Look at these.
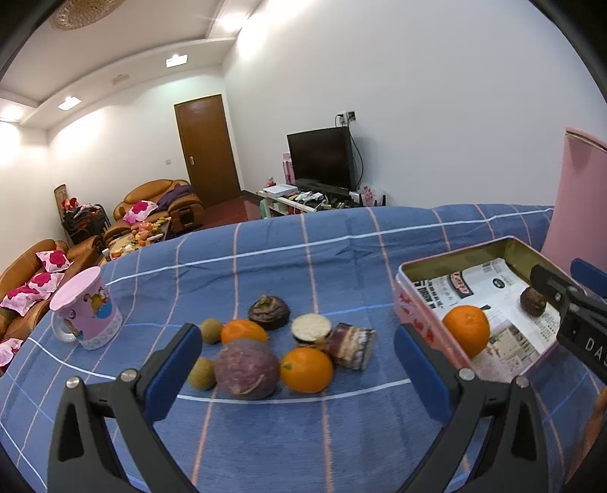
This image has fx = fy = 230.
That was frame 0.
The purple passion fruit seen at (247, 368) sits 13.9 cm from the camera.
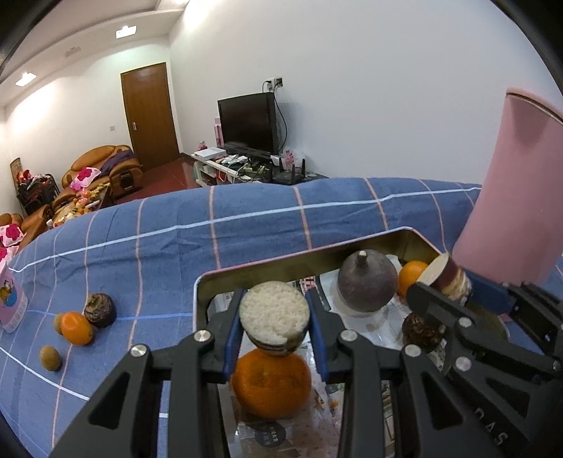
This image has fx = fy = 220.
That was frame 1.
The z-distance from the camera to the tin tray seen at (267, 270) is 16.6 cm.
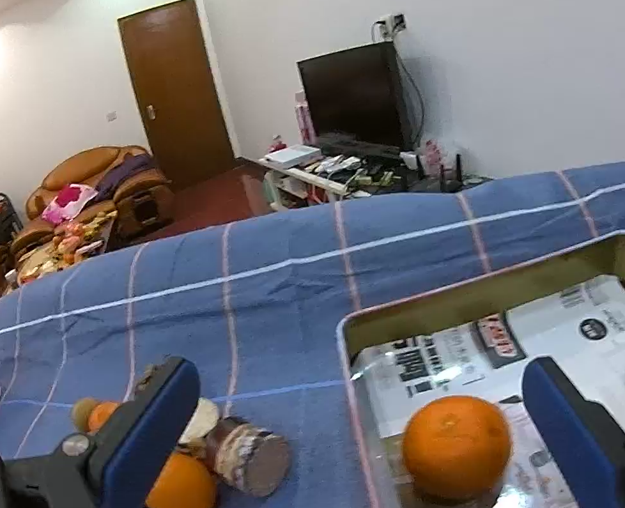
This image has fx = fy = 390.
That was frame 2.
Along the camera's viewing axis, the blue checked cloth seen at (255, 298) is 26.9 cm out.
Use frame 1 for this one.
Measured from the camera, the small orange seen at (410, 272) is 15.7 cm away.
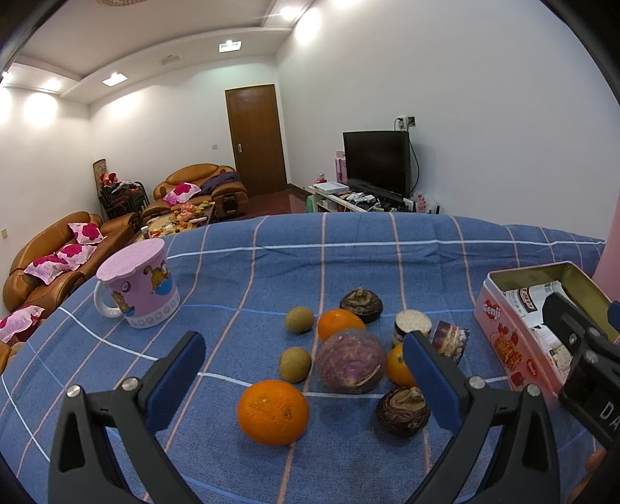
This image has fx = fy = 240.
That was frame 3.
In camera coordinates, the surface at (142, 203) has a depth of 315.8 cm.
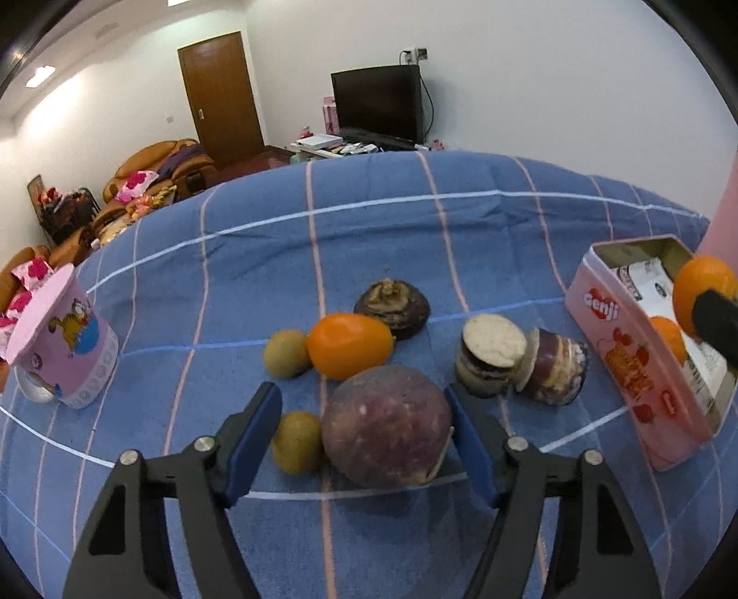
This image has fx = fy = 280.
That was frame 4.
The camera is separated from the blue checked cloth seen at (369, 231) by 18.6 cm.
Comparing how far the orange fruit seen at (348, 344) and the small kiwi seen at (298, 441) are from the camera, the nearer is the small kiwi.
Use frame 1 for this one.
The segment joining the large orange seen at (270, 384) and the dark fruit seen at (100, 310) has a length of 17.7 cm.
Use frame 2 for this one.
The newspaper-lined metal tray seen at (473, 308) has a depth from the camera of 21.2 cm.
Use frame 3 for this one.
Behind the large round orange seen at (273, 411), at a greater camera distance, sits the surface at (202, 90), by 287.6 cm.
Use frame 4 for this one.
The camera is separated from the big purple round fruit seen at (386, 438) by 8.2 cm.
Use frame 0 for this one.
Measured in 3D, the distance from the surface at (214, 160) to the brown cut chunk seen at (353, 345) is 436.7 cm.
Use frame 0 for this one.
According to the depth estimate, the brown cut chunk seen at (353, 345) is 15.7 cm from the camera.
